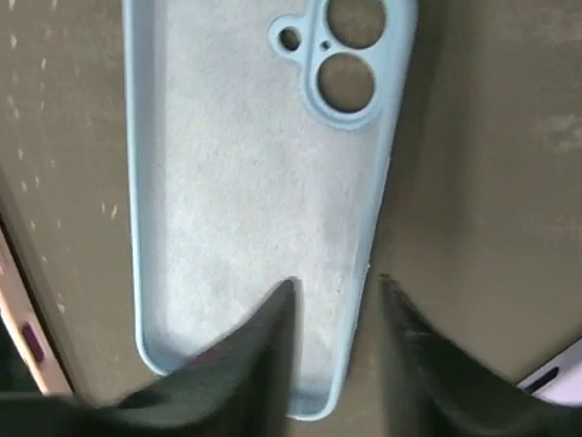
Estimate the real-world distance between the spot at pixel (x=400, y=251) and the spot at pixel (x=242, y=229). No need to be exact.
=> 5 cm
Please estimate how far the spot at pixel (x=486, y=359) lies from the spot at pixel (x=242, y=335). No need to be exact.
=> 10 cm
How much distance separates the camera from the spot at pixel (x=400, y=251)? No need to be exact.
=> 17 cm
